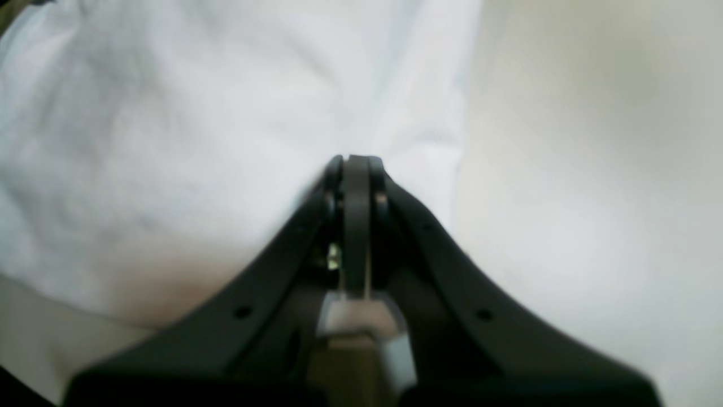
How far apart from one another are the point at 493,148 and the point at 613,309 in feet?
0.286

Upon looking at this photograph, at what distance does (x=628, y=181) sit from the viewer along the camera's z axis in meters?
0.139

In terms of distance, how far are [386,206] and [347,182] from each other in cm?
1.5

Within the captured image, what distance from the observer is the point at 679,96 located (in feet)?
0.458

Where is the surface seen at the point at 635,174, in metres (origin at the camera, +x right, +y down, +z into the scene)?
(0.124, -0.013, 0.139)

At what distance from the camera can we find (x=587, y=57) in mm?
150

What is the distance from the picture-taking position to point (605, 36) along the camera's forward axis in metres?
0.149

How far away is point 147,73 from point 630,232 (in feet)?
0.760

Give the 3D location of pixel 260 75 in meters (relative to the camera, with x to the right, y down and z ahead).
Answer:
(-0.047, -0.060, 0.144)

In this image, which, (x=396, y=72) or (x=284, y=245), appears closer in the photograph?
(x=284, y=245)

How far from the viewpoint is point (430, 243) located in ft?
0.248

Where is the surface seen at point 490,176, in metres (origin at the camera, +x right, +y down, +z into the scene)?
(0.062, -0.013, 0.150)

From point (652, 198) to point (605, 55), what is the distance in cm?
7.1

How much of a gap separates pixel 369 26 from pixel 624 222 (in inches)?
5.78

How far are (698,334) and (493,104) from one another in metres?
0.130

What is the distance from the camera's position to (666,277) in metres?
0.131

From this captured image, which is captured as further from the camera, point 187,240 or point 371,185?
point 187,240

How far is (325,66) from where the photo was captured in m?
0.144

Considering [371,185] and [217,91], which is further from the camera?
[217,91]

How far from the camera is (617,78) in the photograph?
14.6 centimetres

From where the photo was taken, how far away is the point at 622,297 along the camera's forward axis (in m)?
0.133
